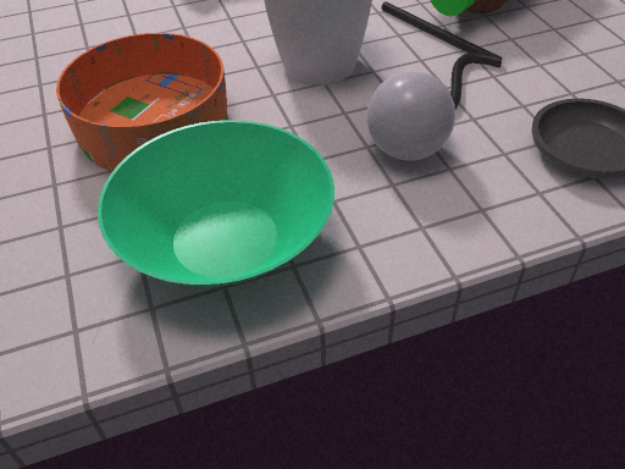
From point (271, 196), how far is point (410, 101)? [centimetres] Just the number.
8.3
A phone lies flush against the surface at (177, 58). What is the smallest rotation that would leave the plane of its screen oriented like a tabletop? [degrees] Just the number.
87
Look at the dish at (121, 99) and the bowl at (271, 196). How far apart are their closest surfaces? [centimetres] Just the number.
0.7
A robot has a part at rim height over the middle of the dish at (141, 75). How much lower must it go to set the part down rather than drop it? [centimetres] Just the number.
2.7
